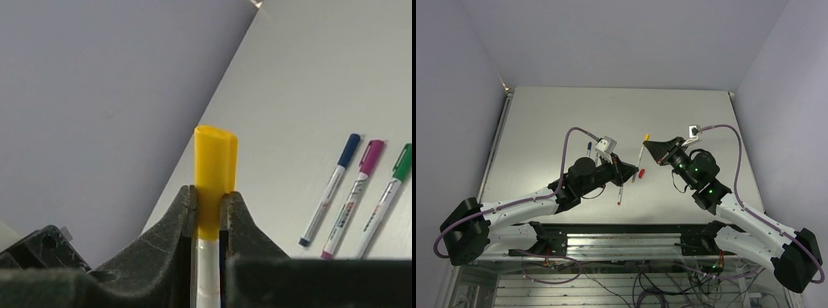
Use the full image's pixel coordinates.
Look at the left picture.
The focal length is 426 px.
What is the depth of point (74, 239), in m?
0.76
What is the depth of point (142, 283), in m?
0.07
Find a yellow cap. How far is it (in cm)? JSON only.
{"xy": [215, 166], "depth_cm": 14.0}
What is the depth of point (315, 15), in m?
0.71
